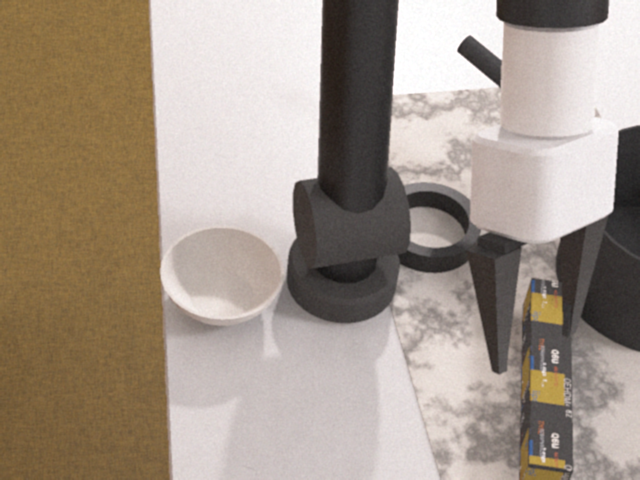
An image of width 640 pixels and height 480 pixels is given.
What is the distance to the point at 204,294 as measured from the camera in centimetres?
117.8

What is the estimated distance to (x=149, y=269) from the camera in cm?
226.4

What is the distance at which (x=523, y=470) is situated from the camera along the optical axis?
105.7cm

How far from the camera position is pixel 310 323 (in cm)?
117.1

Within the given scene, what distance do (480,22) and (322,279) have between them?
1.590ft

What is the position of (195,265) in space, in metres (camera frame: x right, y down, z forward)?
(-0.118, 0.024, 1.191)

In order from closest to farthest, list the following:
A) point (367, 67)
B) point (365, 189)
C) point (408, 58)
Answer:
point (367, 67)
point (365, 189)
point (408, 58)

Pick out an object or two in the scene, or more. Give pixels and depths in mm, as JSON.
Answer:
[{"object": "box", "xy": [545, 386], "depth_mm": 1088}]

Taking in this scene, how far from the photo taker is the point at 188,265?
1187 mm

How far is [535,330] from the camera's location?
112.9cm

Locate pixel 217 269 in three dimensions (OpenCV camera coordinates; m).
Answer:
(-0.097, 0.028, 1.199)

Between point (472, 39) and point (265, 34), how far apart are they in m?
0.301

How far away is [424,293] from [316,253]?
152 mm

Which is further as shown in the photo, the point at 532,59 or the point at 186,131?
the point at 186,131

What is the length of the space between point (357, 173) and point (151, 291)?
3.977 feet

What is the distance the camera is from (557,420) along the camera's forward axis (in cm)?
106.6

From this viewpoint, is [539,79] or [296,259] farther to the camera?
[296,259]

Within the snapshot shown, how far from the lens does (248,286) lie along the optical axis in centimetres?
118.9
